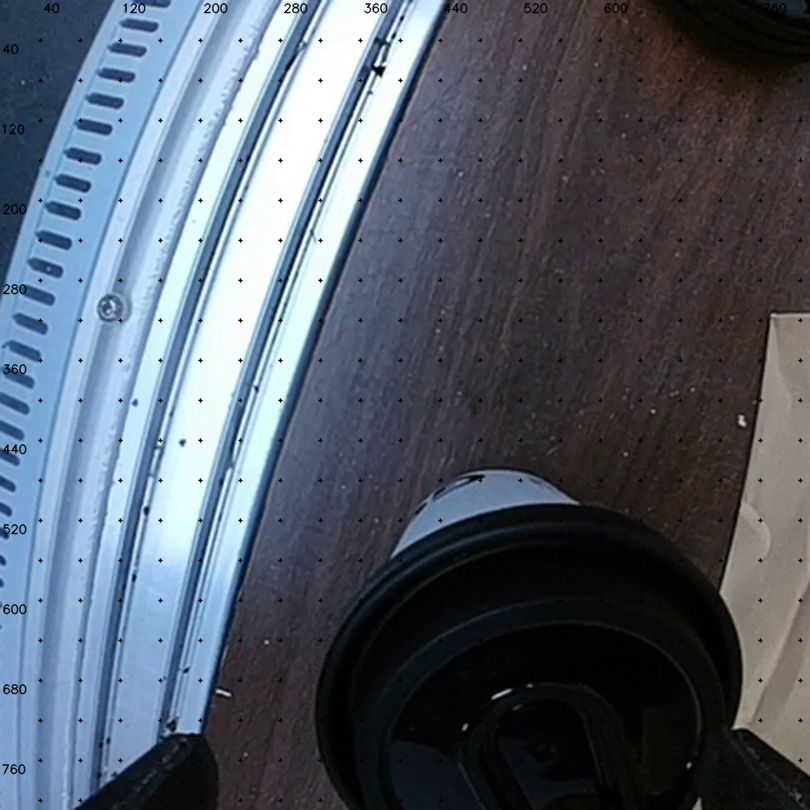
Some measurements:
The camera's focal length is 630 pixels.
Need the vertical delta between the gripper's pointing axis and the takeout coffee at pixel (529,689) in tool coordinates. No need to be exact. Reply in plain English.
Relative to where the jaws point in the wrist view, the takeout coffee at pixel (529,689) is 1 centimeter up.

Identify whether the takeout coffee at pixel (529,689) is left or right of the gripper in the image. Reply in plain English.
With respect to the fingers, the takeout coffee at pixel (529,689) is located on the right.

